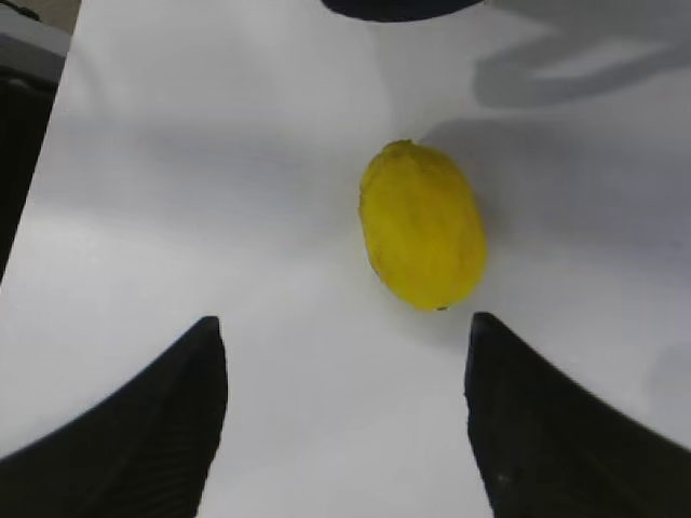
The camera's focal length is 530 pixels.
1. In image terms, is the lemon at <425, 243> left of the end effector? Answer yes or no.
no
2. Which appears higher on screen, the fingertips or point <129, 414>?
In the photo, the fingertips appear higher than point <129, 414>.
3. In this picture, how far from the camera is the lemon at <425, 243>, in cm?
Somewhere near 20.0 cm.
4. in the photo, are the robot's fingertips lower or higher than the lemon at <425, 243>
In the photo, the robot's fingertips appear lower than the lemon at <425, 243>.
